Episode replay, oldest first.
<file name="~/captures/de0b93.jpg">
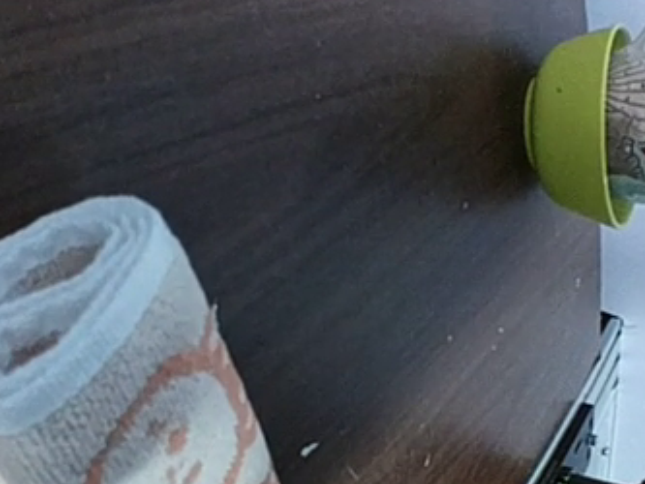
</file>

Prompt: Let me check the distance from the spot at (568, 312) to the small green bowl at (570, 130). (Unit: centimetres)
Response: 17.9 centimetres

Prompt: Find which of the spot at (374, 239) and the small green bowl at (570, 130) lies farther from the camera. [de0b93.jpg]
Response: the small green bowl at (570, 130)

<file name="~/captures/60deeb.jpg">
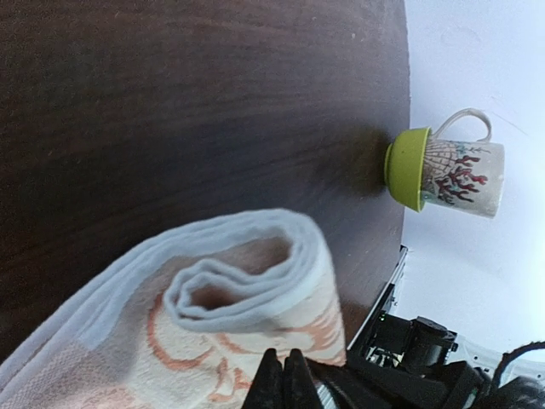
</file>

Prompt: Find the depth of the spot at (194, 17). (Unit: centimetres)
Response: 9.8 centimetres

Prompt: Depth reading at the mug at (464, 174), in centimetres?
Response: 27.1 centimetres

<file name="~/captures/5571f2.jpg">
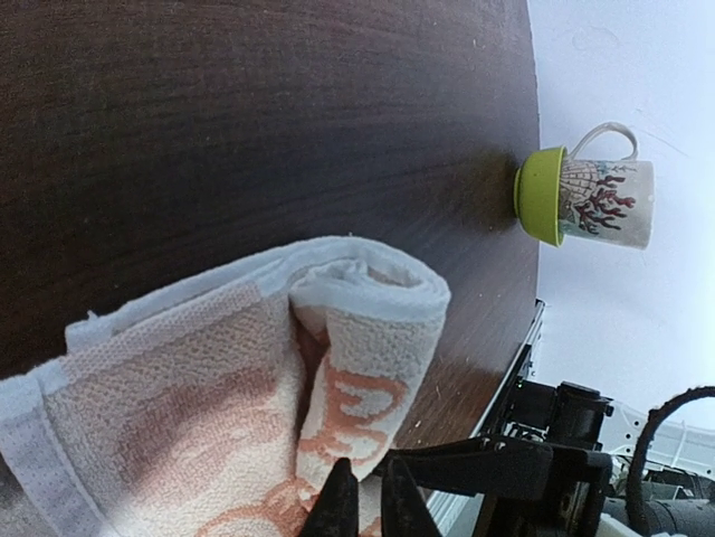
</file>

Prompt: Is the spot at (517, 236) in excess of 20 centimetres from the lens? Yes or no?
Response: yes

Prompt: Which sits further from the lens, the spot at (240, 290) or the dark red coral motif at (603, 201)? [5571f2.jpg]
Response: the dark red coral motif at (603, 201)

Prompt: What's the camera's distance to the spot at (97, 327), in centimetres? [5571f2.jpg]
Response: 8.0 centimetres

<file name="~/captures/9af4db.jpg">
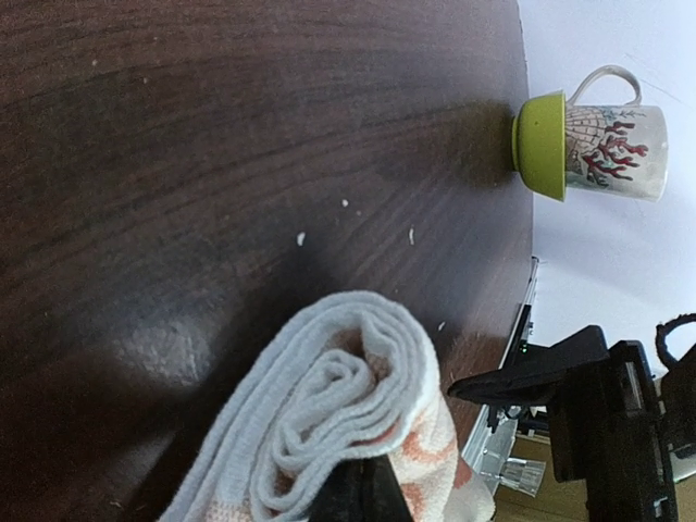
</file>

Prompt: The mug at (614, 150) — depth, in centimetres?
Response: 24.9 centimetres

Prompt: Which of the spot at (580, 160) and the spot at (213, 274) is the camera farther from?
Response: the spot at (580, 160)

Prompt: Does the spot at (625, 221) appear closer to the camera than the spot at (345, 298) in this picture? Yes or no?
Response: no

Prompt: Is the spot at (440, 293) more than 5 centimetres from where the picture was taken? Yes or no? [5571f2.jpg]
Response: yes

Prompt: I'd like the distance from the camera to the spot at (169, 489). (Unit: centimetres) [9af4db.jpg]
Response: 6.6 centimetres

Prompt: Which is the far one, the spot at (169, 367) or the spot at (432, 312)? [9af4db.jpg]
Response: the spot at (432, 312)

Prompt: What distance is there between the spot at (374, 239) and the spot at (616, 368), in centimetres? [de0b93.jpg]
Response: 46.7 centimetres

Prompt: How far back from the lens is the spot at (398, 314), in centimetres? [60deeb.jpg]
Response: 66.9 centimetres

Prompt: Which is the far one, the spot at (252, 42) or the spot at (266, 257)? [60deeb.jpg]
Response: the spot at (252, 42)

